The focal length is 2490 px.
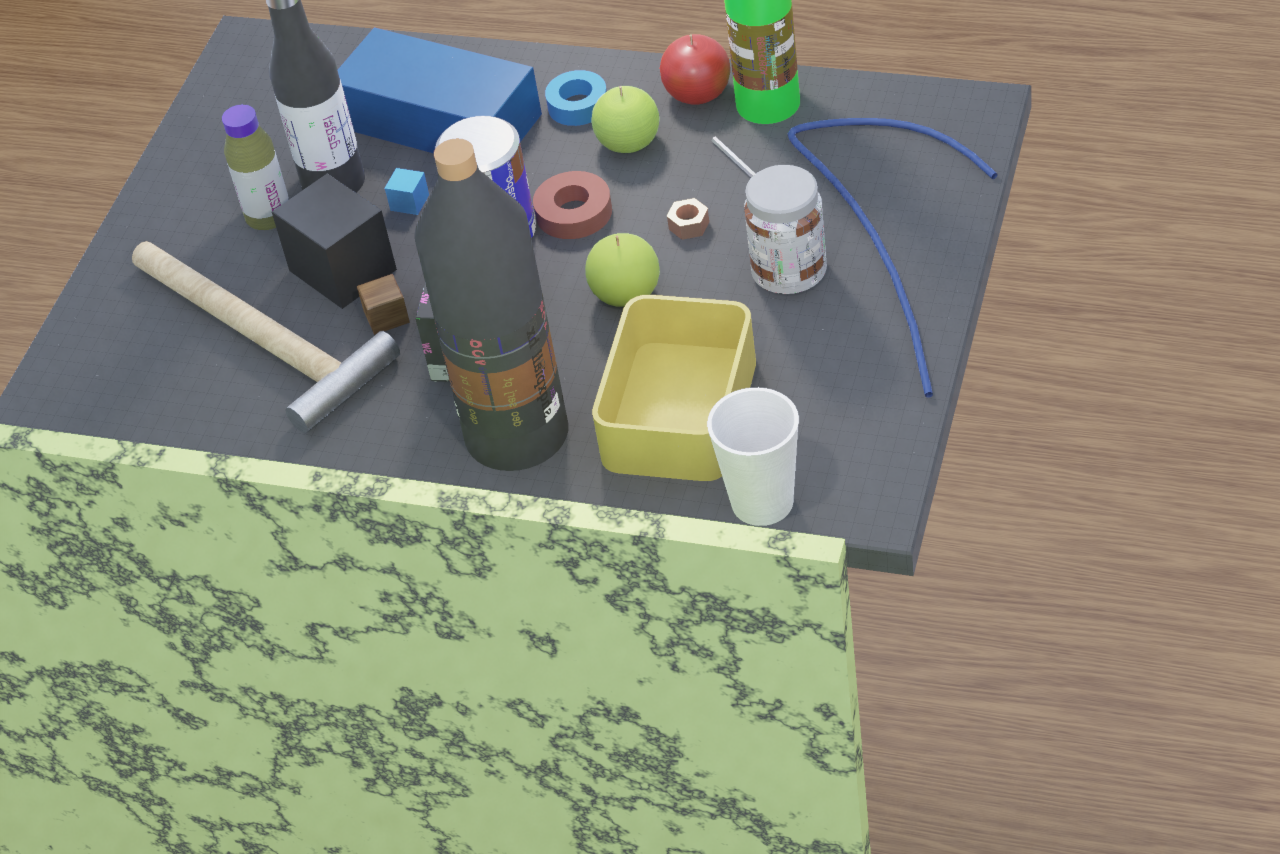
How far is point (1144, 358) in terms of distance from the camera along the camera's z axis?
3.187m

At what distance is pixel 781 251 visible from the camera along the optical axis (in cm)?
210.5

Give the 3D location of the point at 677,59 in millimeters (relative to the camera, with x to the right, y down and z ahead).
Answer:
(35, -339, 2293)

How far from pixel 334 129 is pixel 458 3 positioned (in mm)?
1653

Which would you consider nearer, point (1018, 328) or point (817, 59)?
point (1018, 328)

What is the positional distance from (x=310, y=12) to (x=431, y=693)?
2.253m

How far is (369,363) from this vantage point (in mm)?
2120

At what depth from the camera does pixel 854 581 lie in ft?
9.832

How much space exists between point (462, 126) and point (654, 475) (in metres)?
0.379

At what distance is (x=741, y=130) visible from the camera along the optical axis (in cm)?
230.1

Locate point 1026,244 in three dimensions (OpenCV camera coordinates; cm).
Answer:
(52.1, -24.6, 335.1)

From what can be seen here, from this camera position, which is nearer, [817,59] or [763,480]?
[763,480]

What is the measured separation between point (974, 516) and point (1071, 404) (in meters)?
0.221

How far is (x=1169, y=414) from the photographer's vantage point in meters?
3.119

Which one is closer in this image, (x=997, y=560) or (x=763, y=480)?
(x=763, y=480)

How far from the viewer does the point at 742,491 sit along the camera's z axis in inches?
76.56

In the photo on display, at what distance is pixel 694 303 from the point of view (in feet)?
6.817
